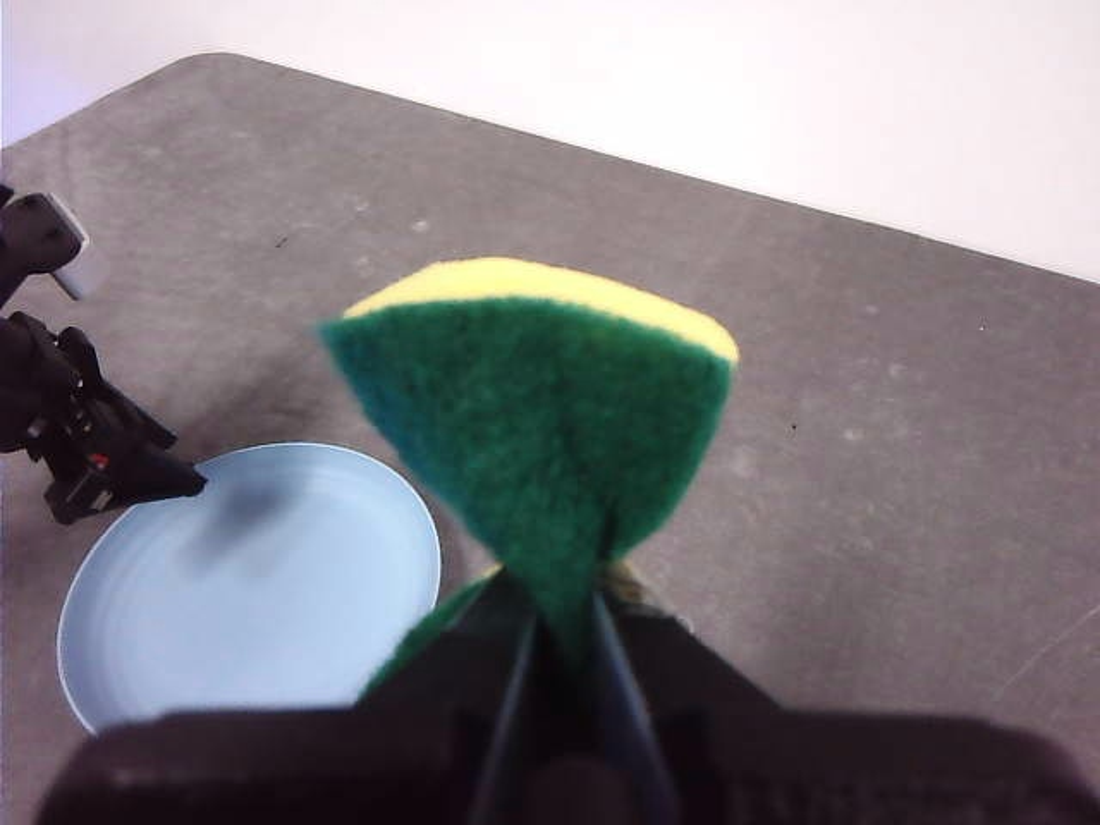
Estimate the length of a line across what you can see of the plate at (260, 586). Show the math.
Physical size ~ 20.7 cm
Opposite edges: (67, 600), (439, 561)
Size in the image = sqrt((439 - 67)**2 + (600 - 561)**2) = 374 px
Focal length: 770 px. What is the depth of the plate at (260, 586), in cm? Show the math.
Depth = focal length * physical size / size in the image = 770 * 20.7 / 374 = 42.6 cm
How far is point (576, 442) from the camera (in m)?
0.11
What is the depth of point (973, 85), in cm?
62.7
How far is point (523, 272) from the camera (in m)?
0.11
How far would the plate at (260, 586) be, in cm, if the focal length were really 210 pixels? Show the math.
Depth = focal length * physical size / size in the image = 210 * 20.7 / 374 = 11.6 cm
